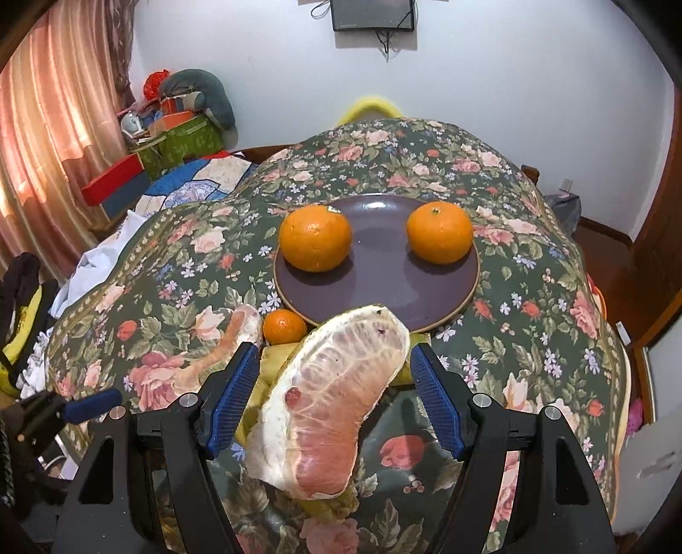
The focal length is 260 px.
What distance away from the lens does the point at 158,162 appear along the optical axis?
1.196 m

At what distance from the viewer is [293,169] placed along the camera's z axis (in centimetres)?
51.5

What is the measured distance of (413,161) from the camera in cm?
47.2

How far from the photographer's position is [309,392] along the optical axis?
111 millimetres

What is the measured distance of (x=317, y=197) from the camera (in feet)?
1.406

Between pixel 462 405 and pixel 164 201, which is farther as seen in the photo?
pixel 164 201

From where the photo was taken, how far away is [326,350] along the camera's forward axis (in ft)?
0.416

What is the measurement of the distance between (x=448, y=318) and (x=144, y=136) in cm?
179.3

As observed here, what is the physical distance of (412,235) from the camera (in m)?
0.225

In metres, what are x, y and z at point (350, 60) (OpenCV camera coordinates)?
(0.086, -1.131, 0.989)

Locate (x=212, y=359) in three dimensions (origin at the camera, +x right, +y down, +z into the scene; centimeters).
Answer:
(-8.9, 5.6, 17.4)

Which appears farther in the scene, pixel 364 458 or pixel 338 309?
pixel 338 309

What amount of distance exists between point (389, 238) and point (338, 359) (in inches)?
6.90

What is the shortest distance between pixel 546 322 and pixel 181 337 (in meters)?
0.335

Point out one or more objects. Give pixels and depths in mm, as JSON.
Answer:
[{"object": "purple plate", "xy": [375, 273], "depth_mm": 241}]

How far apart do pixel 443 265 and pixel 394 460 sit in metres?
0.173

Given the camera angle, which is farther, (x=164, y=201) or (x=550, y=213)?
(x=164, y=201)

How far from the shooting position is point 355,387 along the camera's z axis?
0.119m
